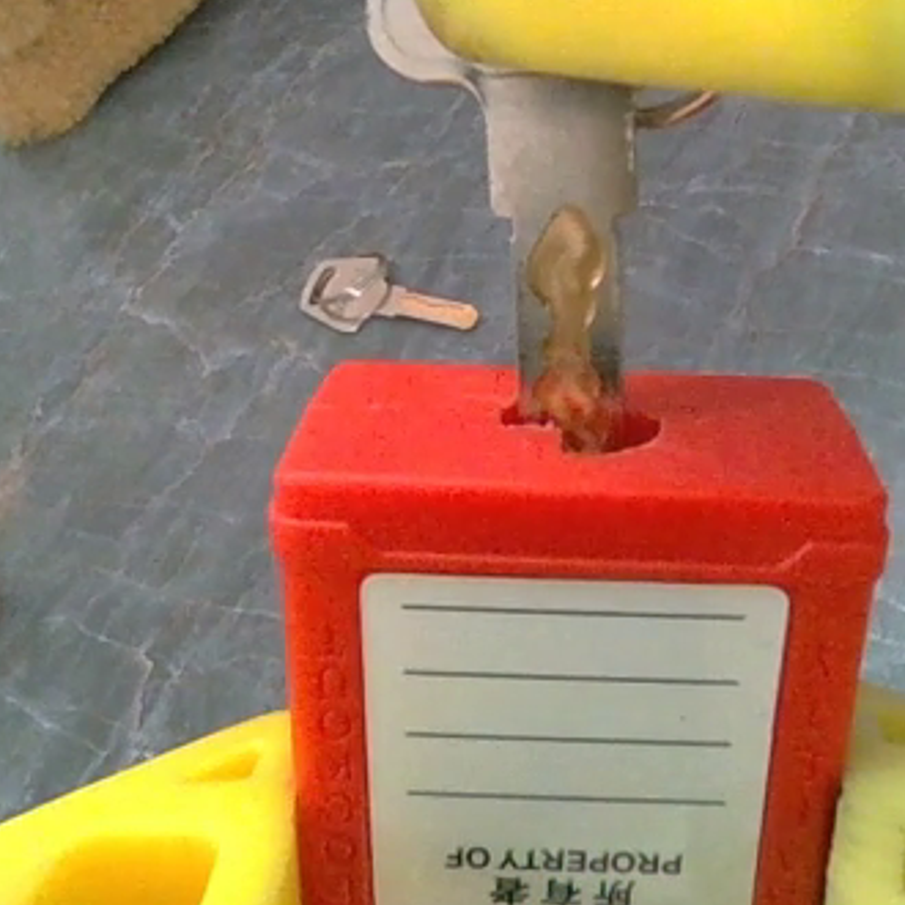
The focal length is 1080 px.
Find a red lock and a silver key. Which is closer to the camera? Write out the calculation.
Red lock: pixel (574, 667), depth ≈ 6.8 cm
Silver key: pixel (346, 292), depth ≈ 29.9 cm
Depths: 6.8 < 29.9
Answer: red lock
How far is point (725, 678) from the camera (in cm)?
6.8
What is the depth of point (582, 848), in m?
0.072
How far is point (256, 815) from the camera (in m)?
0.071
